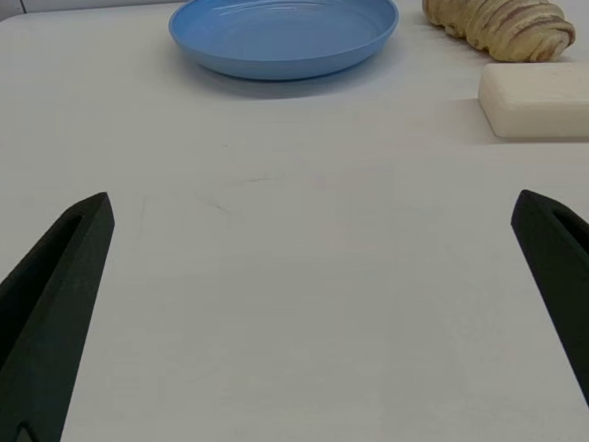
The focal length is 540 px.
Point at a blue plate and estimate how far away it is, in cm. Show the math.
Location: (274, 30)
Edge pixels: (171, 34), (395, 24)
Span in the image = √((395 - 171)² + (34 - 24)²) = 224 px
True span ≈ 19.6 cm
Depth = focal length · true span / span in the image = 540 · 19.6 / 224 = 47.2 cm
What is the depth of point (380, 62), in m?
0.452
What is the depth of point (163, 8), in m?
0.585
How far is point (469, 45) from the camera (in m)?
0.466
